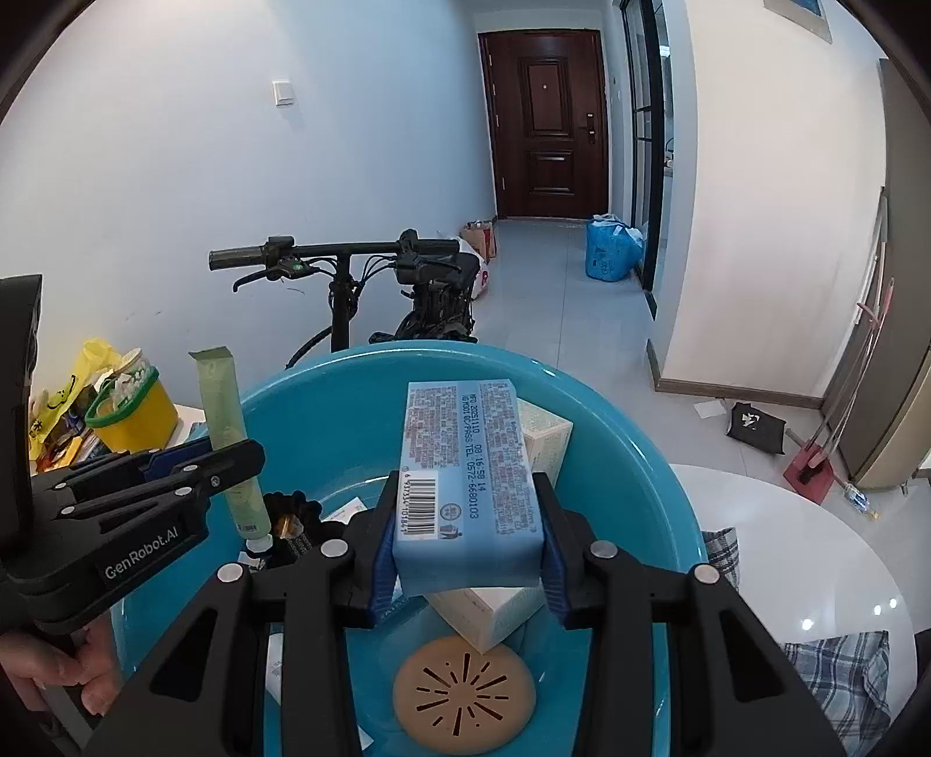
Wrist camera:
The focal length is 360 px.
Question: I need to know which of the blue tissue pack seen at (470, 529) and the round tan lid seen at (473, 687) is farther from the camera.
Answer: round tan lid

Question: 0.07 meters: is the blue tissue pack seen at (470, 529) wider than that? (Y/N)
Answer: N

